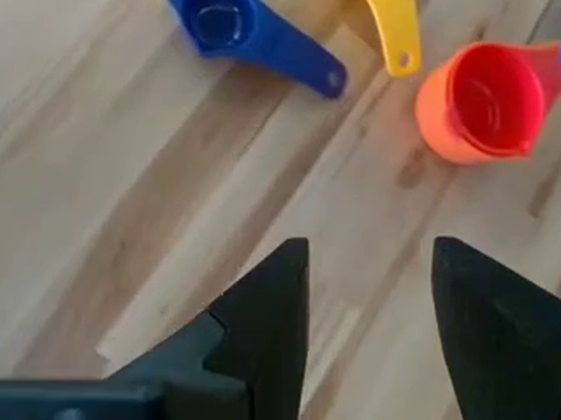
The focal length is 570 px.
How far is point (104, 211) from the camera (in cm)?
35.2
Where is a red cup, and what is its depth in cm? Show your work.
Location: (484, 104)
Edge pixels: (415, 103), (554, 103)
Apparent size = 554 - 415 = 139 px
Actual size ≈ 10.1 cm
Distance = focal length · actual size / apparent size = 570 · 10.1 / 139 = 41.4 cm
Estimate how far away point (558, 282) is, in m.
0.46
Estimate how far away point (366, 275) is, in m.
0.41
